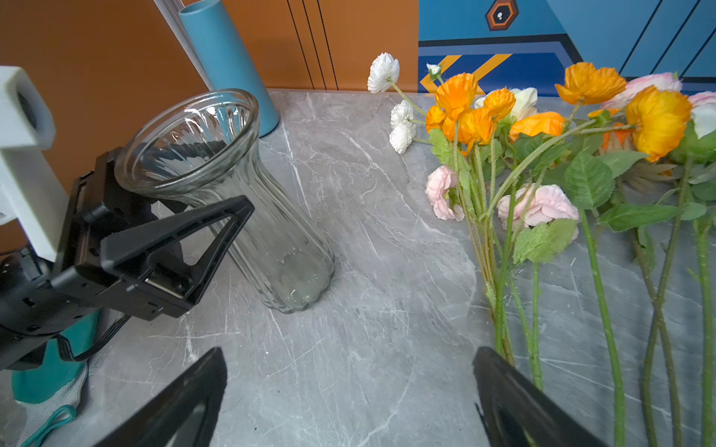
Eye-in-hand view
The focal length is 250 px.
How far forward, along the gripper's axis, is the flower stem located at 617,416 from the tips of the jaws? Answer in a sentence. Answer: In the pointing direction, the distance still to close between the jaws and the flower stem located at 617,416 is 4 centimeters.
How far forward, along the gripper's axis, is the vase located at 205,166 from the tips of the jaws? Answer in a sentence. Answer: In the pointing direction, the distance still to close between the jaws and the vase located at 205,166 is 8 centimeters.
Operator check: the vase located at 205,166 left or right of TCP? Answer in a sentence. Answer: Horizontally, the vase located at 205,166 is offset from the gripper to the left.
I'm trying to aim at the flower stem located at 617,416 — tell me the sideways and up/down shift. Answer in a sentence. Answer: The lateral and vertical move bringing the gripper in line with the flower stem located at 617,416 is 21 centimeters right and 13 centimeters down.
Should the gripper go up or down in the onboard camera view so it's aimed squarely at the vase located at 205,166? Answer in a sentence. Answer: From the wrist cam's viewpoint, getting the tool on the vase located at 205,166 means going up.
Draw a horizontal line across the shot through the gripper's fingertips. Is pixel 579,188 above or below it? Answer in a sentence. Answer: In the shot, pixel 579,188 is above the gripper's fingertips.
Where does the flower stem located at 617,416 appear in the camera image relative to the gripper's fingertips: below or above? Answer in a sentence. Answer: The flower stem located at 617,416 appears below the gripper's fingertips in the camera image.
